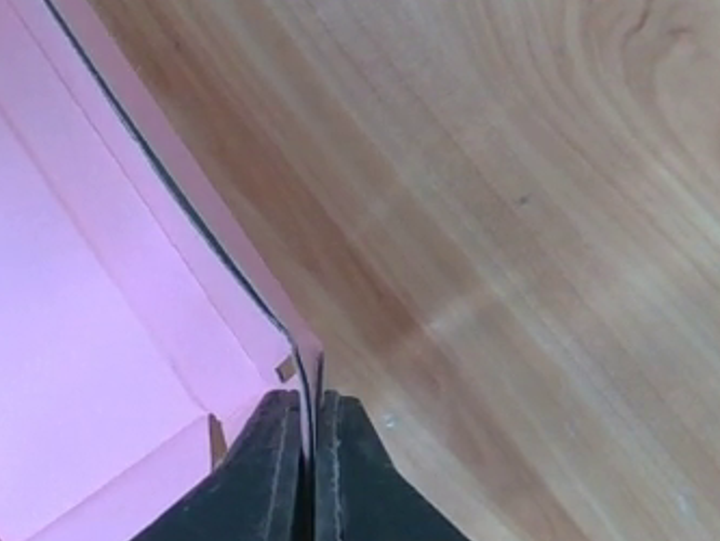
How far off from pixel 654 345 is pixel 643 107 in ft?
0.18

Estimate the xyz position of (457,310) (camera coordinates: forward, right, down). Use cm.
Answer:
(23.1, 2.4, 1.0)

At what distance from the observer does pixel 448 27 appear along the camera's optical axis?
0.22 metres

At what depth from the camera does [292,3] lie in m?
0.23

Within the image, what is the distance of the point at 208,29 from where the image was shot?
23.1cm

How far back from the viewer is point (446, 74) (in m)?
0.22

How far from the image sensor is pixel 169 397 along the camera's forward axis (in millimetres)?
225

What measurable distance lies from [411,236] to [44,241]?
9.1cm

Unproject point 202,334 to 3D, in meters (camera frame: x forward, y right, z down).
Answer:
(0.219, -0.038, 0.015)

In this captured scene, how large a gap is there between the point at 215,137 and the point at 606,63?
9.5 centimetres

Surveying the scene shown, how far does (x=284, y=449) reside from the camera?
11.4 cm

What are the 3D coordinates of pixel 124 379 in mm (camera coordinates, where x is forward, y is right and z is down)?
(227, -59, 27)

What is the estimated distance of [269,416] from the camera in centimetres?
12.9

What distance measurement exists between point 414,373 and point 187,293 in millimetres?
61

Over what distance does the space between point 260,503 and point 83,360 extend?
146 mm

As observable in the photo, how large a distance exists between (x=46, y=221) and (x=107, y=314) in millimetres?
27

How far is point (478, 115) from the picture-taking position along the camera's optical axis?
22.4cm

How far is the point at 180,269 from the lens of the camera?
21.7 cm
